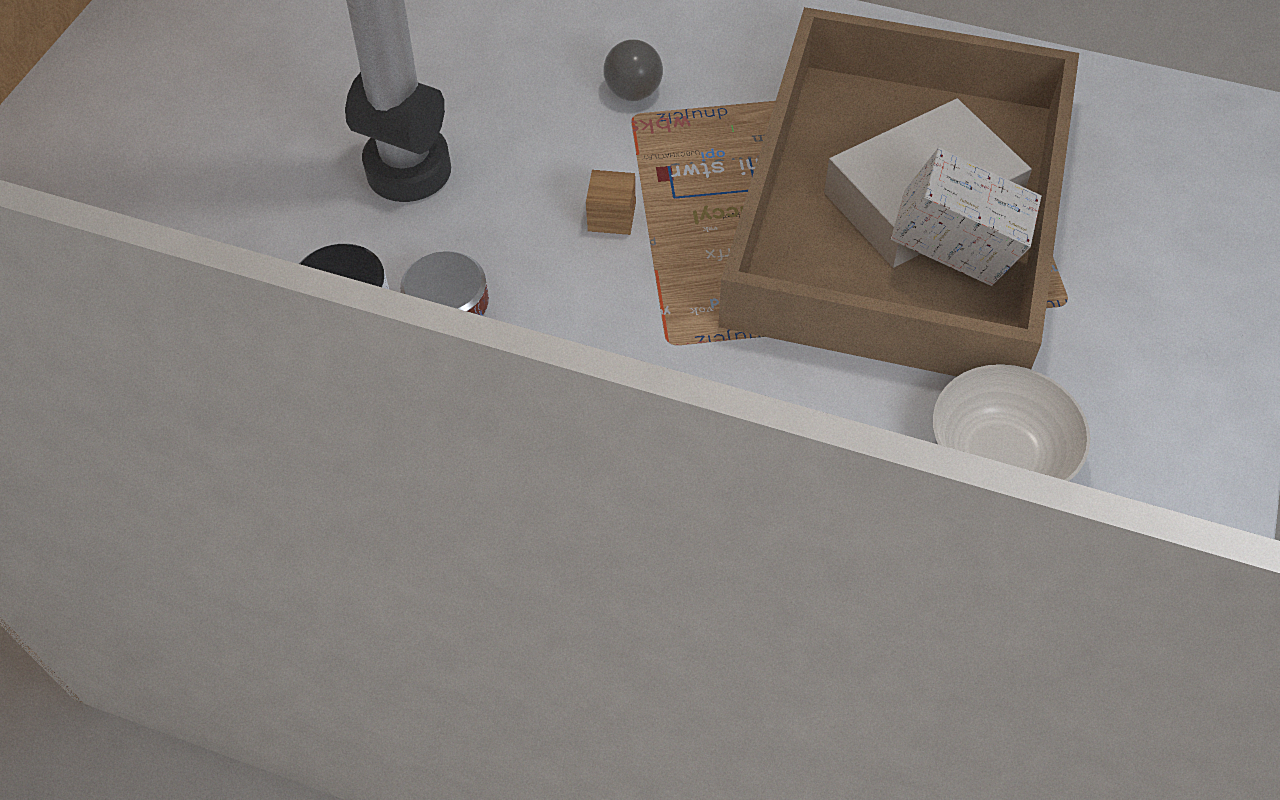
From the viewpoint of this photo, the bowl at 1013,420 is 1.26 metres away.
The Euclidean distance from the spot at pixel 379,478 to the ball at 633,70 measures 0.64 metres.
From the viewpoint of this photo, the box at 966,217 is 1.25 metres away.
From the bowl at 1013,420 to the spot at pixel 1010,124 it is 0.39 metres.
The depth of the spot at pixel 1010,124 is 1.47 metres.
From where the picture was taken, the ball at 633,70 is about 1.46 metres away.
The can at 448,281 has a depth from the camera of 1.32 metres.
